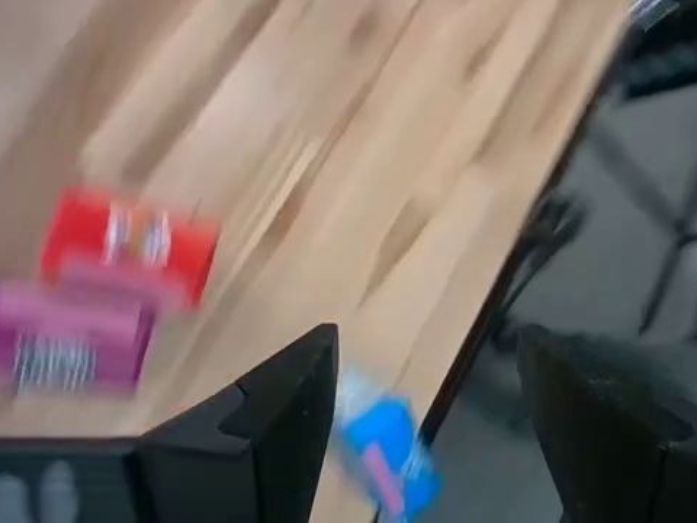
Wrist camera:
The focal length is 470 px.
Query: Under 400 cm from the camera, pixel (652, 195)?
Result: yes
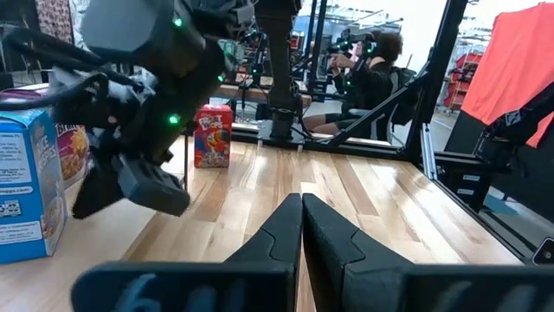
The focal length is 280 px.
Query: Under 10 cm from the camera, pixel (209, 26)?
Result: no
